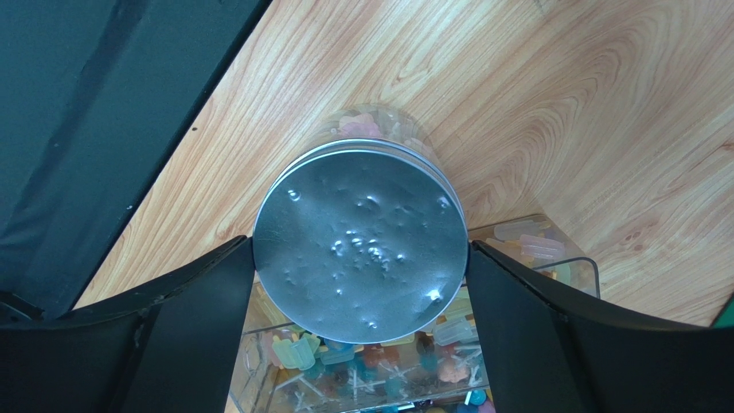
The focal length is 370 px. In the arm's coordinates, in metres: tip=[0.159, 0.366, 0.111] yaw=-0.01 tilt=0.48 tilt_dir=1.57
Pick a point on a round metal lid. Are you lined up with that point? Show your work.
Round metal lid: at (360, 245)
Going straight down, the gripper lands at: (360, 248)
Error right in the picture ≈ 0.000 m
Error up in the picture ≈ 0.008 m
Picture right, in the arm's axes = (cos(yaw), sin(yaw)) = (cos(-0.01), sin(-0.01)) = (1.000, -0.010)
Picture up, in the arm's axes = (-sin(yaw), cos(yaw)) = (0.010, 1.000)
Move = error right * picture right + error up * picture up = 0.000 * (1.000, -0.010) + 0.008 * (0.010, 1.000) = (0.000, 0.008) m
New position = tip + move = (0.159, 0.366) + (0.000, 0.008) = (0.159, 0.374) m
Length of the move = sqrt(0.000^2 + 0.008^2) = 0.008 m
Lined up (within 0.02 m)? 0.008 < 0.02, so yes
